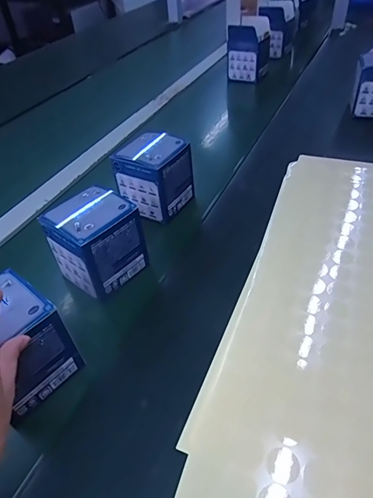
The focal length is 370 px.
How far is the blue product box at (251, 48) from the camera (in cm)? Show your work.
Edge pixels: (249, 15), (249, 82)
Physical span ≈ 16.6 cm
Span in the image = 82 − 15 = 67 px
Distance from the camera = focal length × physical span ÷ span in the image = 370 × 16.6 ÷ 67 = 91.7 cm
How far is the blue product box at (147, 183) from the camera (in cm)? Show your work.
Edge pixels: (153, 132), (153, 220)
Physical span ≈ 12.7 cm
Span in the image = 220 − 132 = 88 px
Distance from the camera = focal length × physical span ÷ span in the image = 370 × 12.7 ÷ 88 = 53.4 cm
